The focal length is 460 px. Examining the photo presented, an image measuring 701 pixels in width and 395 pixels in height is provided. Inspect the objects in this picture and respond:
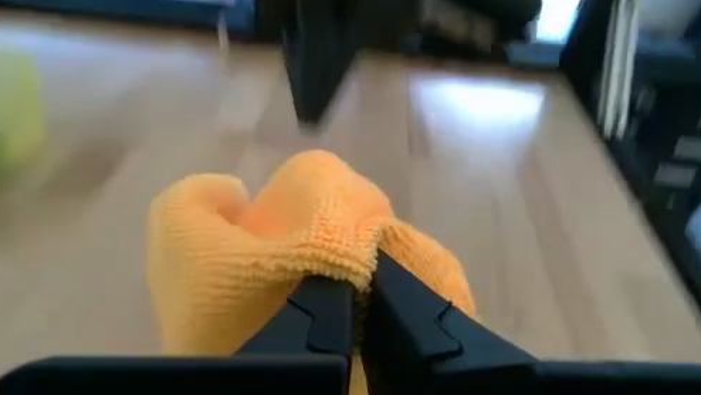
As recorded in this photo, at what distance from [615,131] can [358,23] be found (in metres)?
0.37

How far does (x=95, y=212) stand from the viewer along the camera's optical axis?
0.32 m

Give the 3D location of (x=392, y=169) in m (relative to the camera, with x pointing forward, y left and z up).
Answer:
(0.391, -0.034, 0.023)

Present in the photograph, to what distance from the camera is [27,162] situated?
34.8 centimetres

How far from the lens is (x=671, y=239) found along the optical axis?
363 mm

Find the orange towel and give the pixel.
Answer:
[344, 262]

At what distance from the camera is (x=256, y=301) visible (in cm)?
9.8

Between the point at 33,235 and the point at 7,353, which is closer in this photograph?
the point at 7,353

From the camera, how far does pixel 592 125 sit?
481 mm

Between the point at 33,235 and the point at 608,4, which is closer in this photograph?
the point at 33,235

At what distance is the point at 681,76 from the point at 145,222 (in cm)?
58.5

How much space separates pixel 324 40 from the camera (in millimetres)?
195

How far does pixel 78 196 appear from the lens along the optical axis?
12.88 inches

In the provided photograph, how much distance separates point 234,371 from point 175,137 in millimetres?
393

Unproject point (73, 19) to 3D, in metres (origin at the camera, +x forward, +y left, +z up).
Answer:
(0.547, 0.352, 0.226)

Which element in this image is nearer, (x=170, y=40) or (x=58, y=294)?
(x=58, y=294)

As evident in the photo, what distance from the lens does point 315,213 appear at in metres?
0.10

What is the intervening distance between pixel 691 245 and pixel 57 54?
620 mm
